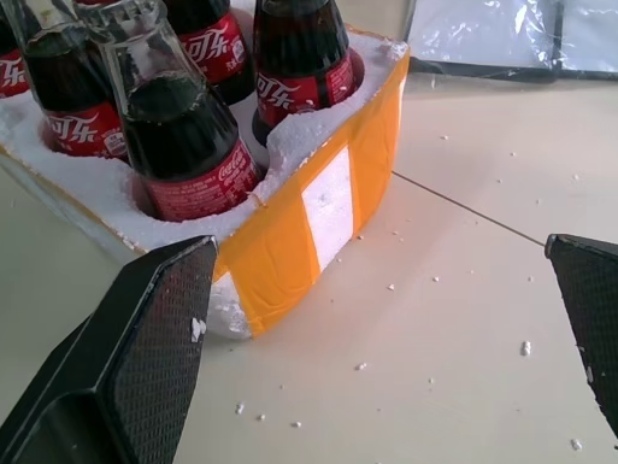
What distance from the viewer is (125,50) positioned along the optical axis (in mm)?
161

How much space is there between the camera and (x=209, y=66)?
0.27 meters

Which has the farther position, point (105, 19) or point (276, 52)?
point (276, 52)

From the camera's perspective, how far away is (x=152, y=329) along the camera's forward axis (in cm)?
6.9

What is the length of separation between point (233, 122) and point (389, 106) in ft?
0.30

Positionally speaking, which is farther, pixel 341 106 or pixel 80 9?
pixel 341 106

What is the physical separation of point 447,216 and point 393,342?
94mm

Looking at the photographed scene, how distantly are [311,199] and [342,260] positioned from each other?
74 mm

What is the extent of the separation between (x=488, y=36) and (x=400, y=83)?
18.8 cm

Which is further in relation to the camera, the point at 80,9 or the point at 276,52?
the point at 276,52

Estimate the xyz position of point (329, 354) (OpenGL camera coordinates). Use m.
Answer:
(0.011, -0.066, -0.255)

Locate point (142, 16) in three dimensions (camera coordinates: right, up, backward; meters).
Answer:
(-0.055, 0.071, -0.155)

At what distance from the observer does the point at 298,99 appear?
9.03 inches

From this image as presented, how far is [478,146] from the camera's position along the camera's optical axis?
335 mm

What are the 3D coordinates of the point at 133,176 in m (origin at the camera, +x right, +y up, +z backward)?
(-0.083, 0.026, -0.224)

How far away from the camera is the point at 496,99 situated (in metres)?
0.36

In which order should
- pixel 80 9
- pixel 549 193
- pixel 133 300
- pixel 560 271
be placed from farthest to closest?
pixel 549 193 > pixel 80 9 > pixel 560 271 > pixel 133 300

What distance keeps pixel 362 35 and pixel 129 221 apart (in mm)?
156

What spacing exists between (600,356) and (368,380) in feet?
0.56

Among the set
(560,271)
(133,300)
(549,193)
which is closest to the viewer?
(133,300)

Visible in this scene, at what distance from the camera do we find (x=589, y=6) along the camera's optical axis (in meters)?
0.40

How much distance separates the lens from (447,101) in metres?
0.36

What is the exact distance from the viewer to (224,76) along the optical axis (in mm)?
279
